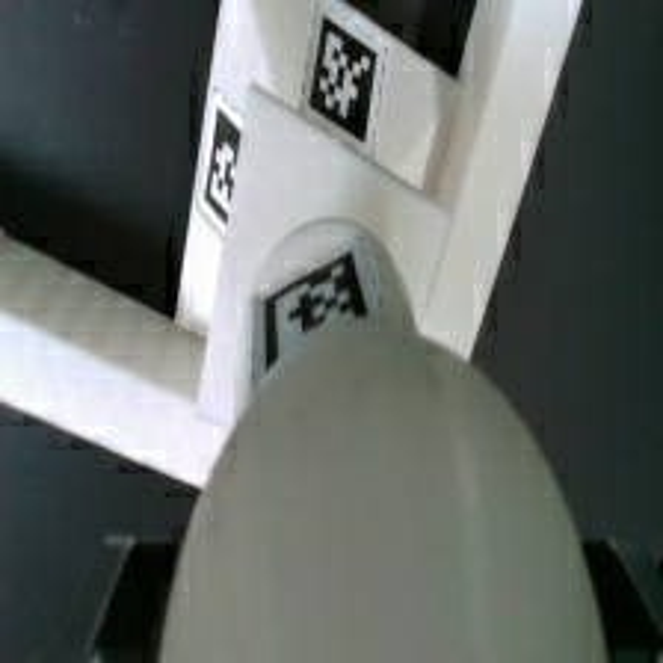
the point at x=623, y=406 depth estimate: 0.23 meters.
range to the point at x=226, y=60: 0.16 meters.
the point at x=140, y=270 depth value: 0.19 meters.
distance camera to the point at x=427, y=134: 0.17 meters.
measured depth of the point at x=327, y=238: 0.11 meters.
the point at x=540, y=525-the point at x=501, y=39 closer to camera: The point at x=540, y=525.
direct distance the point at x=540, y=525–the point at x=623, y=406: 0.20 meters.
d(the point at x=226, y=60, the point at x=327, y=238): 0.07 meters.
